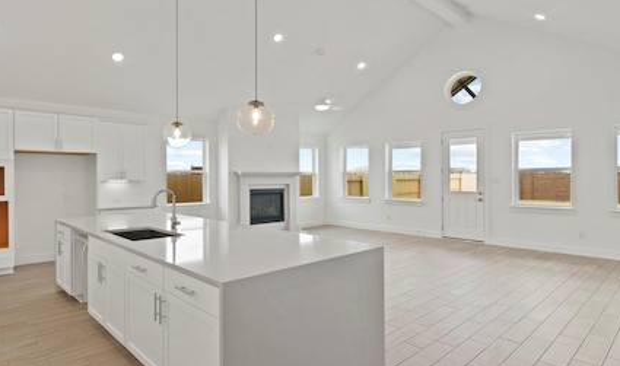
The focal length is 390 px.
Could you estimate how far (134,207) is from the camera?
6.51 metres

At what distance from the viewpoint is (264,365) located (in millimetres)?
1913

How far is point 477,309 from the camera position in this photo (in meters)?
3.88

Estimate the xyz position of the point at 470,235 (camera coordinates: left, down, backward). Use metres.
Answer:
(-3.03, 0.99, -7.53)

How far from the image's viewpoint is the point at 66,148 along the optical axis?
5.74 m

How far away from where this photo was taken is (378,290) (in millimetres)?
2588

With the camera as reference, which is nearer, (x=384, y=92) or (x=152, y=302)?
(x=152, y=302)

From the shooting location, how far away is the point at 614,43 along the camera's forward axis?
539 centimetres

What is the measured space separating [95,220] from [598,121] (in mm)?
7091

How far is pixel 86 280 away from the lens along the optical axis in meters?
3.98

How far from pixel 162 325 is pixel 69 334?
1596 mm

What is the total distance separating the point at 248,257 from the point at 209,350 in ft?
1.84

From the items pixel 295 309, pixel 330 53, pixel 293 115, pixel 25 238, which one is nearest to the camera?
pixel 295 309

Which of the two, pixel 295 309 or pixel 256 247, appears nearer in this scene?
pixel 295 309

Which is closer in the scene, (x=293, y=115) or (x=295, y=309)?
(x=295, y=309)

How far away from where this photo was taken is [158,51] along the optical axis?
558 centimetres

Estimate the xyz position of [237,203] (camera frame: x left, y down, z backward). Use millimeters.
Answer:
(1471, 405, -7776)

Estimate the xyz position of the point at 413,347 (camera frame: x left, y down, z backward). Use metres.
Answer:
(-0.79, 1.26, -3.04)

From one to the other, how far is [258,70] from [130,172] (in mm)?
2770

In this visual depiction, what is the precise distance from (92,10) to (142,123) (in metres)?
2.50

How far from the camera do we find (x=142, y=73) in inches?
232

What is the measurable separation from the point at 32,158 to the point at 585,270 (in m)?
8.07

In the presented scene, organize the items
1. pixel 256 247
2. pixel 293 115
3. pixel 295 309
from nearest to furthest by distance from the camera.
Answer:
pixel 295 309 → pixel 256 247 → pixel 293 115
